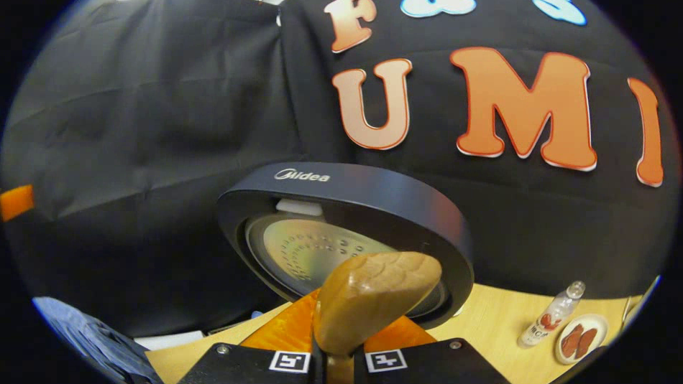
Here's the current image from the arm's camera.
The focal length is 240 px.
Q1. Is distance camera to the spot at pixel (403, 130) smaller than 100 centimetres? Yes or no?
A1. yes

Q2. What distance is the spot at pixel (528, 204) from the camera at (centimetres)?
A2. 42.0 centimetres

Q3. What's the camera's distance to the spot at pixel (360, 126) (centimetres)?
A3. 69.3 centimetres

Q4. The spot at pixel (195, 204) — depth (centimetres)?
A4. 75.4 centimetres

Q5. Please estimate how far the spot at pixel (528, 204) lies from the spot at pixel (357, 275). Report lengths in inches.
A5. 22.2 inches

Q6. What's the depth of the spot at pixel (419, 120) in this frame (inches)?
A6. 22.0 inches

